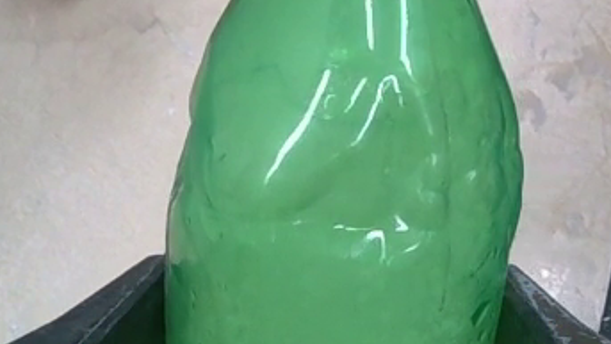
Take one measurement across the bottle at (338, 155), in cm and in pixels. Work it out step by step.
Physical size ~ 5.0 cm
Opposite edges: (191, 129), (520, 187)
Size in the image = sqrt((520 - 191)**2 + (187 - 129)**2) = 334 px
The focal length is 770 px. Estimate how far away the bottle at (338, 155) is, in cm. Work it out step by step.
Distance = focal length * physical size / size in the image = 770 * 5.0 / 334 = 11.5 cm
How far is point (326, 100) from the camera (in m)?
0.10
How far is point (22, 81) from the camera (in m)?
0.36
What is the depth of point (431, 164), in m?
0.11
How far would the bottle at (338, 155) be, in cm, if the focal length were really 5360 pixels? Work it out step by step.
Distance = focal length * physical size / size in the image = 5360 * 5.0 / 334 = 80.2 cm
